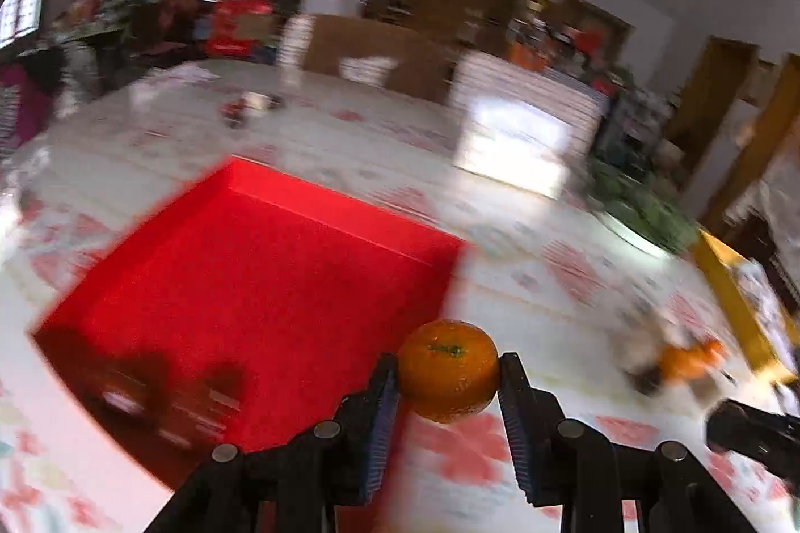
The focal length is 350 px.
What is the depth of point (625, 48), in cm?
357.3
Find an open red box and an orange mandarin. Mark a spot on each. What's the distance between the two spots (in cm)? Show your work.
Open red box: at (263, 287), depth ≈ 21.6 cm
Orange mandarin: at (449, 370), depth ≈ 10.5 cm
Offset in the image plane ≈ 12.9 cm
Depth offset = 21.6 − 10.5 = 11.1 cm
Distance = √(offset in the image plane² + depth offset²) = √(12.9² + 11.1²) = 17.0 cm
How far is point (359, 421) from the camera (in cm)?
7.9
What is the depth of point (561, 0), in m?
3.343
